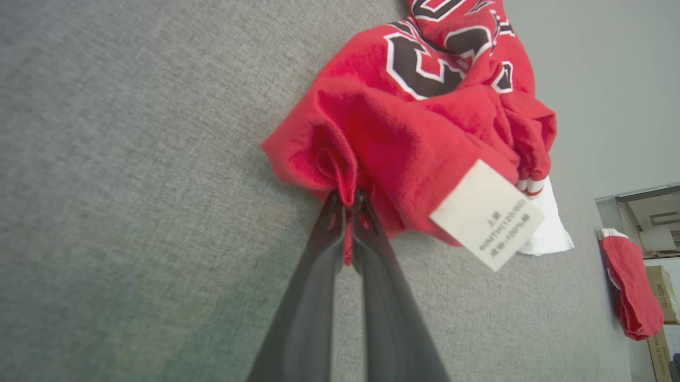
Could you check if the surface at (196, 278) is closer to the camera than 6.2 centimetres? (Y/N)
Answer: N
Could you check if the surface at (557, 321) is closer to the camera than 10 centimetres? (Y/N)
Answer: N
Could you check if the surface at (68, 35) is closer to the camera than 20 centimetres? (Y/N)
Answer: Y
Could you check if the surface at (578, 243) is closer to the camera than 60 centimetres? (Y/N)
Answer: Y
